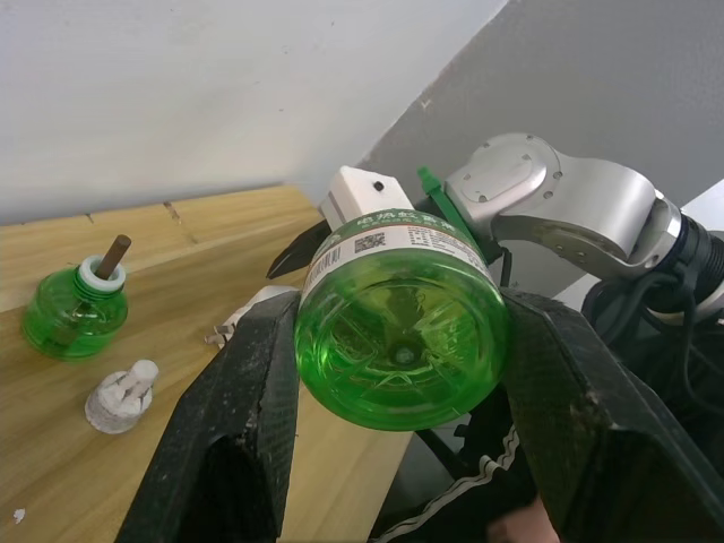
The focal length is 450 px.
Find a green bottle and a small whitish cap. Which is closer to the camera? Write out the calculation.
Green bottle: pixel (402, 329), depth ≈ 9.4 cm
Small whitish cap: pixel (119, 395), depth ≈ 22.9 cm
Comparison: 9.4 < 22.9
Answer: green bottle
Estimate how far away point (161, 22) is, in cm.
24.3
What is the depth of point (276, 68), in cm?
35.9
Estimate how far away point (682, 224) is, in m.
0.265
